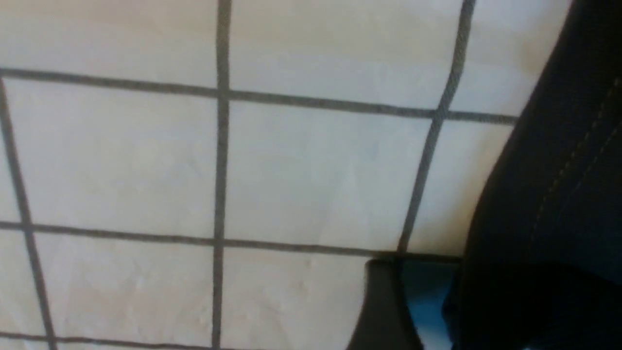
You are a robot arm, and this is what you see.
Prompt: How far does the surface at (x=608, y=315) lie from the point of view of this shot?
1. 95 millimetres
2. 455 millimetres
3. 208 millimetres
Response: 1. 95 millimetres

Prompt: I want to know how far the surface at (x=351, y=241) is from the surface at (x=343, y=278).
Response: 12 millimetres.

Prompt: How far does the camera sit from the surface at (x=481, y=161)?
1. 53 millimetres
2. 102 millimetres
Response: 2. 102 millimetres

Prompt: how far apart the surface at (x=608, y=315) and the surface at (x=84, y=144)
1. 72 millimetres
2. 124 millimetres
Response: 2. 124 millimetres

Prompt: How far does the surface at (x=305, y=152) sit from the surface at (x=481, y=161)?
1. 198 millimetres
2. 69 millimetres
3. 117 millimetres
4. 41 millimetres
Response: 4. 41 millimetres

